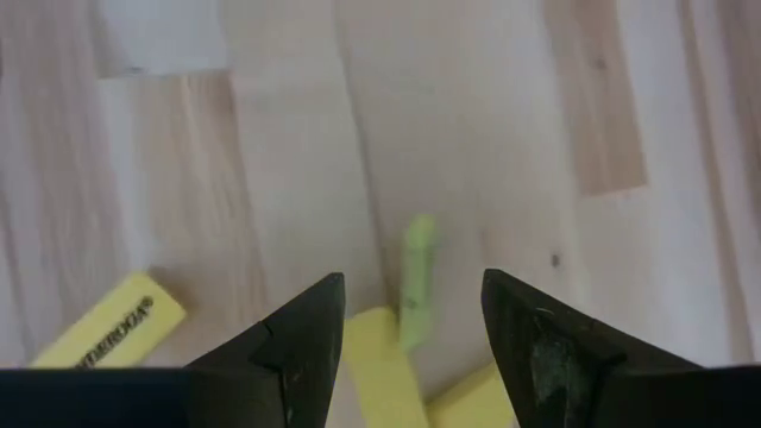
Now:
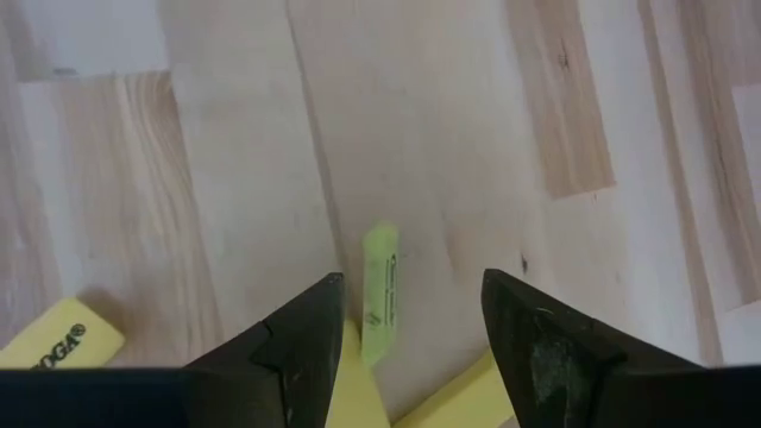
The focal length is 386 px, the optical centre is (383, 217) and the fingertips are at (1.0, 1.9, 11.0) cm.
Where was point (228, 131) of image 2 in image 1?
[280, 125]
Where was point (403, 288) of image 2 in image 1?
[438, 276]
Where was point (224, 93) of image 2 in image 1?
[276, 90]
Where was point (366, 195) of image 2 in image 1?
[406, 189]
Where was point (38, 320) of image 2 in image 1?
[112, 291]
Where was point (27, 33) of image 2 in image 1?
[105, 34]
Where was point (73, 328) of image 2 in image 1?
[142, 300]
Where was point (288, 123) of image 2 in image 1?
[334, 119]
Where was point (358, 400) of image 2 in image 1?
[395, 380]
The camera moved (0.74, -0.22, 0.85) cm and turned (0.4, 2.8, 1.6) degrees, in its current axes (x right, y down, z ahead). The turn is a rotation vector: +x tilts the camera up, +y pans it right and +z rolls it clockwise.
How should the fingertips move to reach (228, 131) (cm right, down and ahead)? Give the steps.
Match in image 1: (280, 125)
Lens distortion: small
Without the rotation = (280, 125) rotated by (-0.4, -2.8, -1.6) degrees = (257, 130)
Shift in x = 257 - 228 = 29 px
Pixels from centre = 257 - 383 = -126 px
Depth = (focal length * move right - pixels from centre * move ahead) / shift = (386 * 0.74 - (-126) * 0.85) / 29 = (285.64 - (-107.1)) / 29 = 392.74 / 29 = 13.5 cm
Right of the camera = (x - centre x) * depth / focal length = (228 - 383) * 13.5 / 386 = -5.4 cm
Down from the camera = (y - centre y) * depth / focal length = (131 - 217) * 13.5 / 386 = -3.0 cm
From the fingertips = (right, down, depth) - fingertips = (-5.4, -3.0, 13.5) - (1.0, 1.9, 11.0) = (-6.4, -4.9, 2.5) cm
Between the fingers? no
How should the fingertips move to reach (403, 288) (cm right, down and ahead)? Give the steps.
Match in image 1: (438, 276)
Lens distortion: small
Without the rotation = (438, 276) rotated by (-0.4, -2.8, -1.6) degrees = (421, 277)
Shift in x = 421 - 403 = 18 px
Pixels from centre = 421 - 383 = 38 px
Depth = (focal length * move right - pixels from centre * move ahead) / shift = (386 * 0.74 - 38 * 0.85) / 18 = (285.64 - 32.3) / 18 = 253.34 / 18 = 14.1 cm
Right of the camera = (x - centre x) * depth / focal length = (403 - 383) * 14.1 / 386 = 0.7 cm
Down from the camera = (y - centre y) * depth / focal length = (288 - 217) * 14.1 / 386 = 2.6 cm
From the fingertips = (right, down, depth) - fingertips = (0.7, 2.6, 14.1) - (1.0, 1.9, 11.0) = (-0.3, 0.7, 3.1) cm
Between the fingers? no
